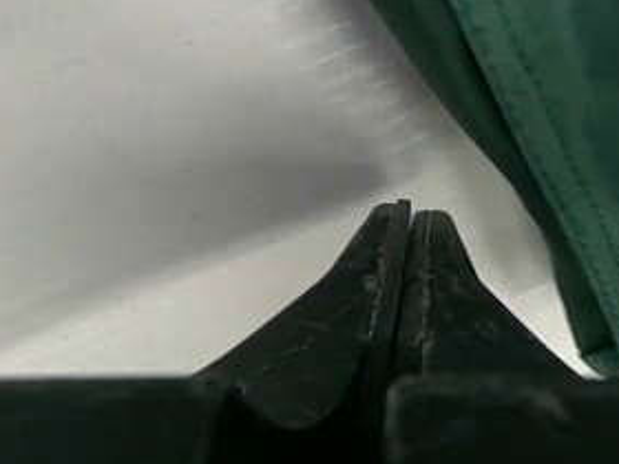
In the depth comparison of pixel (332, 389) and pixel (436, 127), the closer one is pixel (332, 389).
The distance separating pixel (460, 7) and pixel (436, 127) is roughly 3.3 cm.
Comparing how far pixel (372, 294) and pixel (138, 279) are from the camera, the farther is pixel (138, 279).
